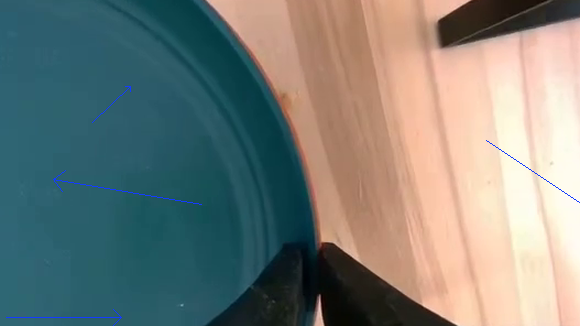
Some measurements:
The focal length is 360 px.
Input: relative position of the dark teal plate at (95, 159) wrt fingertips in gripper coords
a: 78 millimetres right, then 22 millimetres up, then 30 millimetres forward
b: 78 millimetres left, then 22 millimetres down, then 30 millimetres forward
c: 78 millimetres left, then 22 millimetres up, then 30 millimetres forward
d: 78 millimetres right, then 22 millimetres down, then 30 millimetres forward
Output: c: 78 millimetres left, then 22 millimetres up, then 30 millimetres forward
